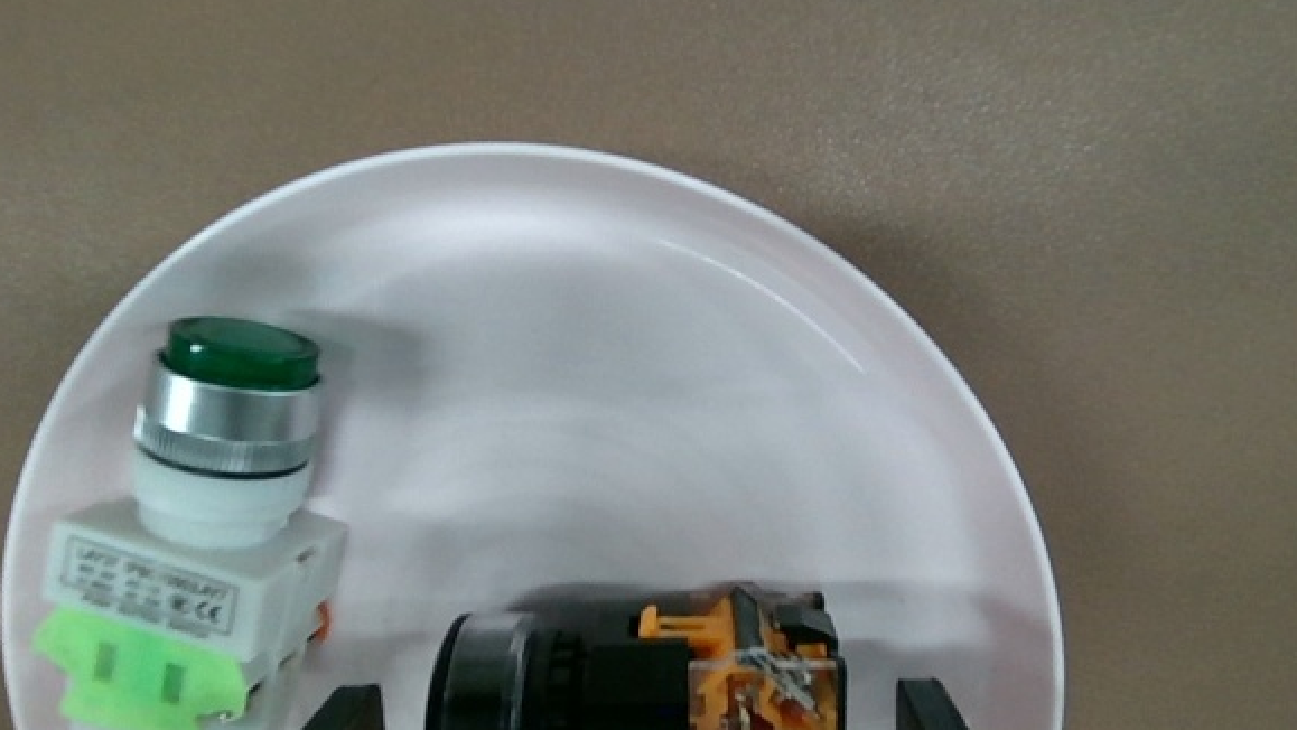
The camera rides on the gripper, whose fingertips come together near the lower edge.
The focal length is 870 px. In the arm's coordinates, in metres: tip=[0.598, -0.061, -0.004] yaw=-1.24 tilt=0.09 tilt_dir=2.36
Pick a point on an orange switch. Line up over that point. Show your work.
Orange switch: pixel (635, 728)
Where the gripper would land: (640, 697)
Offset right in the picture ≈ 0.003 m
Offset up in the picture ≈ 0.008 m (measured parallel to the ground, though from here the point appears below the landing spot)
Picture right, in the arm's axes = (cos(yaw), sin(yaw)) = (cos(-1.24), sin(-1.24)) = (0.325, -0.946)
Picture up, in the arm's axes = (-sin(yaw), cos(yaw)) = (0.946, 0.325)
Move = offset right × picture right + offset up × picture up = 0.003 × (0.325, -0.946) + 0.008 × (0.946, 0.325) = (0.009, 0.000) m
New position = tip + move = (0.598, -0.061) + (0.009, 0.000) = (0.607, -0.061) m
Length of the move = √(0.009² + 0.000²) = 0.009 m
Lined up before the move (within 0.02 m)? 0.009 < 0.02, so yes
